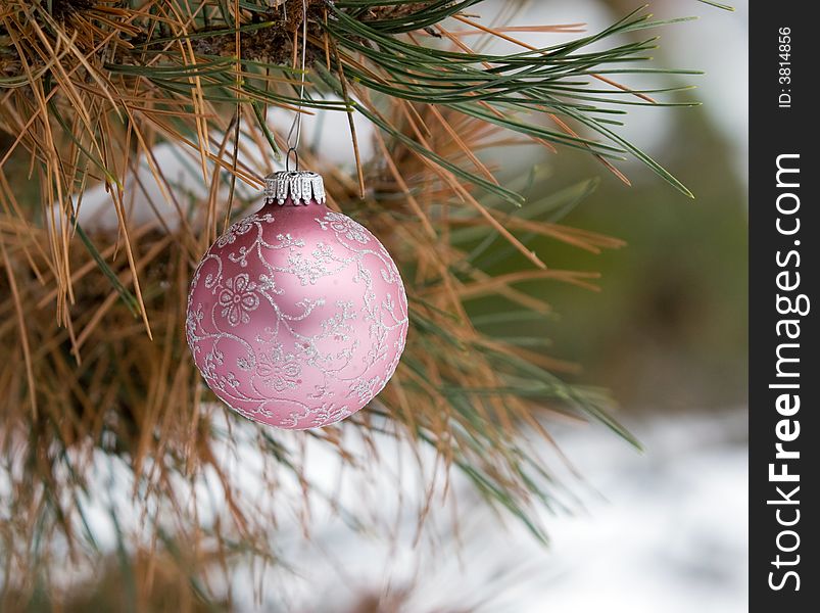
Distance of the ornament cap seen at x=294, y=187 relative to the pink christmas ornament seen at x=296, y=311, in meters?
Around 0.042 meters.
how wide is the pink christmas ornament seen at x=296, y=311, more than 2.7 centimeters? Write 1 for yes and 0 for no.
1
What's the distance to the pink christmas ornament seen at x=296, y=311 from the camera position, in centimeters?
It's about 39.9 centimeters away.
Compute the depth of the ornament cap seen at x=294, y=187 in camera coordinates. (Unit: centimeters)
41.5 centimeters.
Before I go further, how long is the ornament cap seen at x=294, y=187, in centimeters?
around 1.9 centimeters
